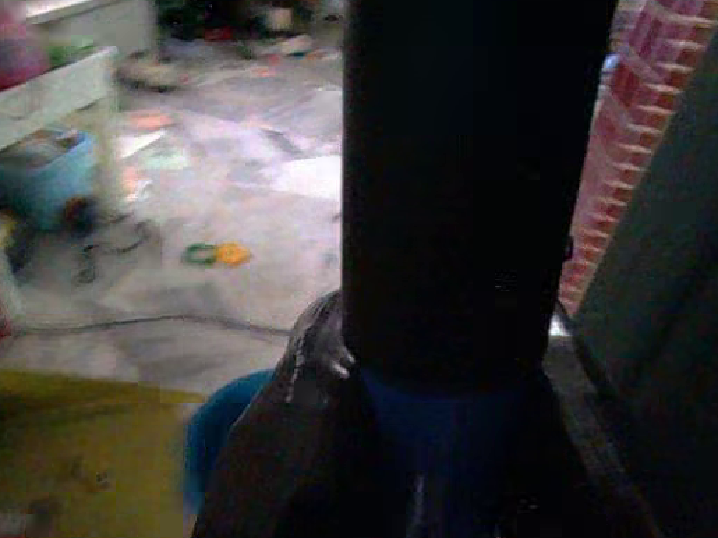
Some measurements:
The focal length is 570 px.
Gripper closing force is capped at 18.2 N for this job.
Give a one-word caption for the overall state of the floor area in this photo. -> Cluttered
How far off is the point near (448,516) from whoever took this picture (centimetres)? Roughly is fine. Format: JSON -> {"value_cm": 7}
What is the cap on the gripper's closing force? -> 18.2 N
What distance is the point at (653,229) from the camera at (centimetres)? Roughly is fine. Format: JSON -> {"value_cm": 54}
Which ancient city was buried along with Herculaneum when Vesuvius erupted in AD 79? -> Pompeii
i need the depth for the point at (635,268)
Give it in centimetres. Roughly is fine. Format: JSON -> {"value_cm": 57}
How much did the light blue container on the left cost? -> I can't tell its price from a photo.
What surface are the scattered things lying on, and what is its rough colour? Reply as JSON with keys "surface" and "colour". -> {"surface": "floor", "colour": "grey"}
What's the distance from my viewpoint to the point at (583,382) (centimetres)? Roughly is fine. Format: JSON -> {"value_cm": 6}
